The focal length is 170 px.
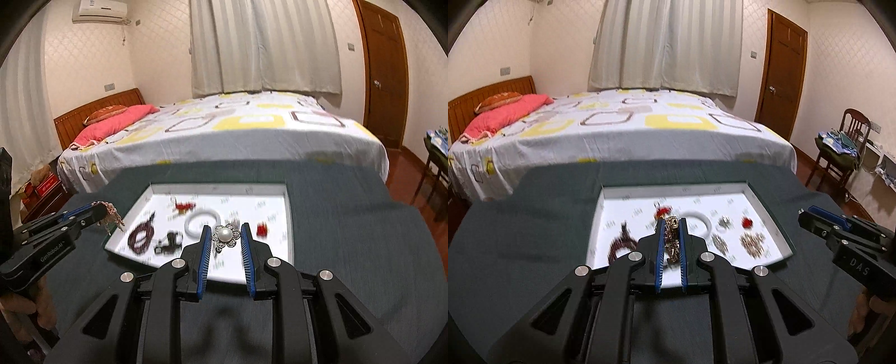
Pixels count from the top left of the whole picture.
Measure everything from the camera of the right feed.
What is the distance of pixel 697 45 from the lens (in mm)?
1385

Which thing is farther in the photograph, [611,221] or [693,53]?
[693,53]

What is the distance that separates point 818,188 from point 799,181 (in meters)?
1.492

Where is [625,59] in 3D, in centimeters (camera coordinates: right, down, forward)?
(-48.5, -123.9, 139.4)

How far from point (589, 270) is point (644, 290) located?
0.025m

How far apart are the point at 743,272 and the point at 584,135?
57.6 cm

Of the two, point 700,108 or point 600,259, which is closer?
point 600,259

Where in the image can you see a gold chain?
(671, 238)

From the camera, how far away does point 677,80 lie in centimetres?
160.9

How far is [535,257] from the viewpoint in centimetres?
20.3

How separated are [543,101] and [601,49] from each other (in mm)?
808

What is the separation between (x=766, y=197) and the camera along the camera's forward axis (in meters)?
0.401

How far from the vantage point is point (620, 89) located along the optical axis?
1.573 m

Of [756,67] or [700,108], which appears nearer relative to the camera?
[700,108]

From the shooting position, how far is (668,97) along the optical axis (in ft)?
4.160

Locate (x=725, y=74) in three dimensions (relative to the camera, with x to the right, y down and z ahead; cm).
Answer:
(59.8, -119.8, 161.2)

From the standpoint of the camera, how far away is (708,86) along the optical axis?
5.468 ft

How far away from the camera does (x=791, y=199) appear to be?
39.0 cm
